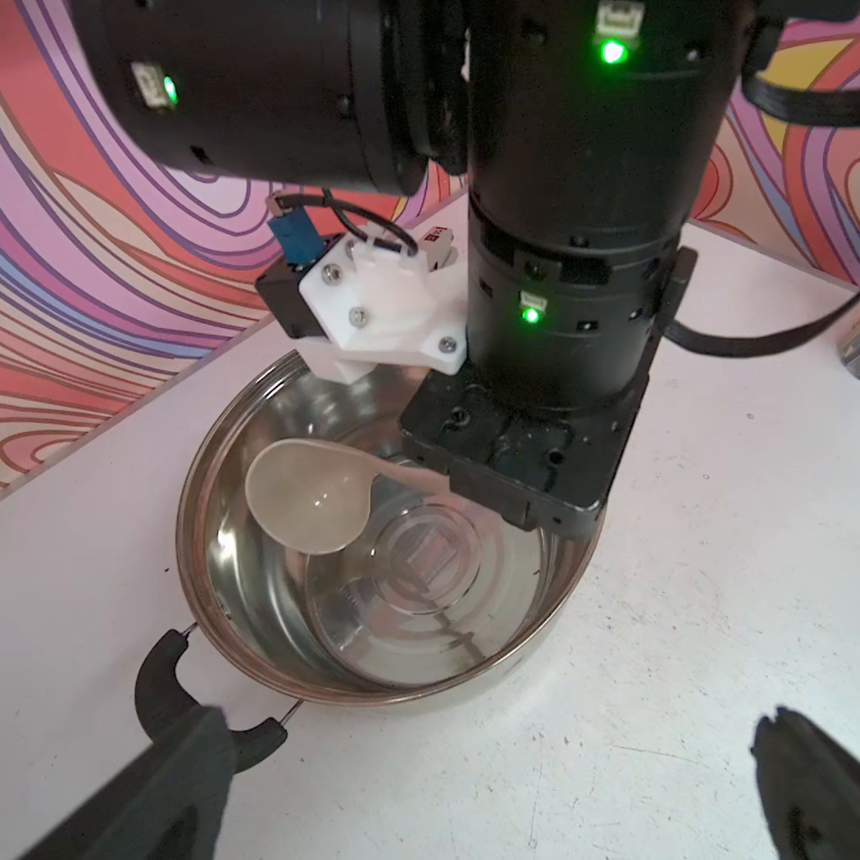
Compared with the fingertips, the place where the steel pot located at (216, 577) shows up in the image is higher.
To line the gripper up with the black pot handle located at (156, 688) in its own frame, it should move 6.4in to the left and 5.4in down.
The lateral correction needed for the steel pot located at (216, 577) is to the left.
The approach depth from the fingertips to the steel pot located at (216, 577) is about 7.3in.
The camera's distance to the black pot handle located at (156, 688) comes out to 10.5in.
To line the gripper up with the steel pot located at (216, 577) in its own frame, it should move 6.3in to the left and 4.9in down.
